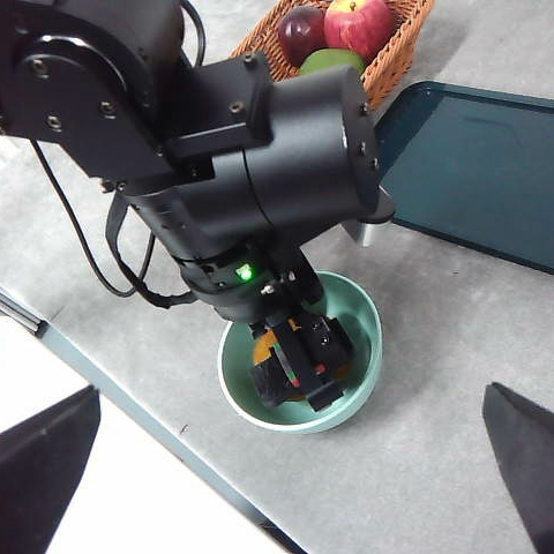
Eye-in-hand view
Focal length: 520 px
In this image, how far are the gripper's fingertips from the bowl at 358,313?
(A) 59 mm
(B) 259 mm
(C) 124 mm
B
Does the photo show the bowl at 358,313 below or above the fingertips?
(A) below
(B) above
B
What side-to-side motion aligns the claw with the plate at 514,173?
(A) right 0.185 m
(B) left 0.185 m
A
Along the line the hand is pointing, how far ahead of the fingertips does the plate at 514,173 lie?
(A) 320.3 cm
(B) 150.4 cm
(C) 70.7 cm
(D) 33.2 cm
D
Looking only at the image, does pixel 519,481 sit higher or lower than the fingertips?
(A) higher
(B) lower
B
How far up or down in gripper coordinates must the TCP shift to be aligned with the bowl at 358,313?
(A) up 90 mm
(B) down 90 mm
B
